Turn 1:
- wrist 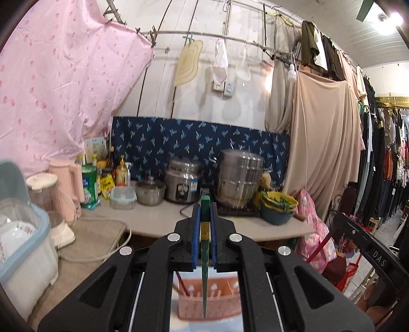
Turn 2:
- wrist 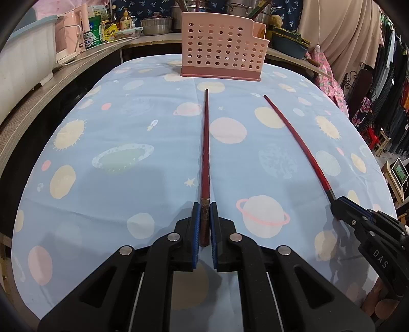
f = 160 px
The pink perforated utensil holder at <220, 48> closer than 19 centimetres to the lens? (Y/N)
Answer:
N
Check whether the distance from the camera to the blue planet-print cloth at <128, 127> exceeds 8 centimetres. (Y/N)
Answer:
Y
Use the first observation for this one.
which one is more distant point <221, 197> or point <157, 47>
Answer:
point <157, 47>
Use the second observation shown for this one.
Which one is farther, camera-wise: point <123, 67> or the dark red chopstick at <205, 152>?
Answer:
point <123, 67>
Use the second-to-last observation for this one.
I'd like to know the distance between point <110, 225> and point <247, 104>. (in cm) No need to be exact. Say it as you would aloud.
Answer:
one hundred thirty-one centimetres
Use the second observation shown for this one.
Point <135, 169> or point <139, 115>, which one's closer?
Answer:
point <135, 169>
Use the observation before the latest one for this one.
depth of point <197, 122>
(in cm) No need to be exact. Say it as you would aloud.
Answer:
one hundred twelve centimetres
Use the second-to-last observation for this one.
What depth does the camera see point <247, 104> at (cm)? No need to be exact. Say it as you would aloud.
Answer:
one hundred twenty-six centimetres
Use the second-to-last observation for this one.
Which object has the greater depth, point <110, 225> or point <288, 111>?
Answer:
point <288, 111>
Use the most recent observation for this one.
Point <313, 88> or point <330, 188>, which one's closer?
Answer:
point <330, 188>
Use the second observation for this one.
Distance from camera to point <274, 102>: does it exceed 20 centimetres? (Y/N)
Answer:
Y
